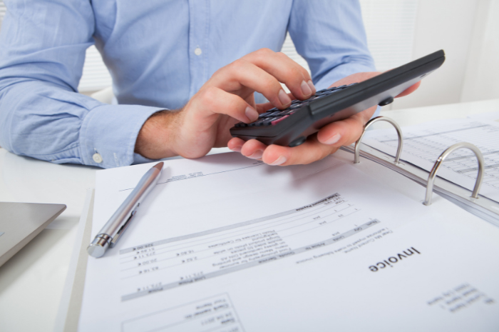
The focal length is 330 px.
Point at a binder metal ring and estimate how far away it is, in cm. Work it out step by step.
Pixel: (441, 161)
Endpoints: (426, 187), (481, 153)
Apparent size = sqrt((481 - 426)^2 + (187 - 153)^2) = 65 px
True size ≈ 5.4 cm
Depth = focal length * true size / apparent size = 330 * 5.4 / 65 = 27.4 cm
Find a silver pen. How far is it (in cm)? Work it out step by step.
Pixel: (124, 213)
Endpoints: (92, 256), (162, 162)
Apparent size = sqrt((162 - 92)^2 + (256 - 162)^2) = 117 px
True size ≈ 9.3 cm
Depth = focal length * true size / apparent size = 330 * 9.3 / 117 = 26.2 cm
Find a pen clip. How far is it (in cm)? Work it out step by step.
Pixel: (124, 227)
Endpoints: (110, 247), (140, 203)
Apparent size = sqrt((140 - 110)^2 + (247 - 203)^2) = 53 px
True size ≈ 4.0 cm
Depth = focal length * true size / apparent size = 330 * 4.0 / 53 = 24.9 cm
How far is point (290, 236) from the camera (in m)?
0.25
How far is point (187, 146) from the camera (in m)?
0.41
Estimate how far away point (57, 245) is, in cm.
28.8
